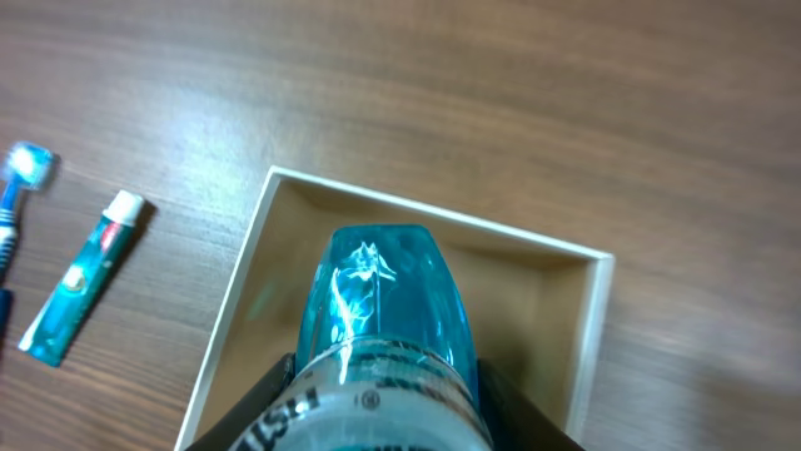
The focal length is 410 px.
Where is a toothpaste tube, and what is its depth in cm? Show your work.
Position in the image: (48, 336)
Edges: (37, 357), (129, 193)
Apparent size = sqrt((129 - 37)^2 + (357 - 193)^2) = 188 px
Real size: about 14.3 cm
Distance from the camera = focal length * real size / apparent size = 410 * 14.3 / 188 = 31.2 cm
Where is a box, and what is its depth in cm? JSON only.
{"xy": [532, 279], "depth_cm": 30.3}
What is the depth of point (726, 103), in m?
0.322
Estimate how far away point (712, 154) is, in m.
0.316
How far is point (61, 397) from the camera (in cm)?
30.5
